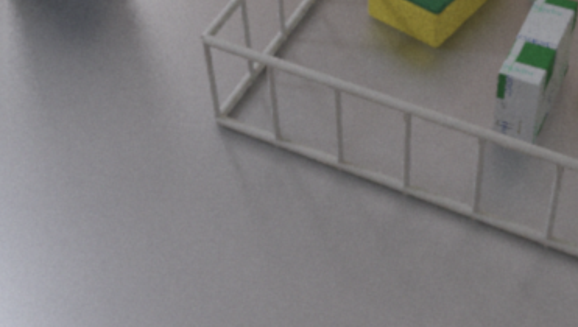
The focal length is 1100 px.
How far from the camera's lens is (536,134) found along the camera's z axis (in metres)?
0.730

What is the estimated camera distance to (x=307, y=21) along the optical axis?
0.826 metres

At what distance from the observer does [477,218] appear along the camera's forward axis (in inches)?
27.20

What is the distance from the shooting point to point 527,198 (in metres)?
0.704
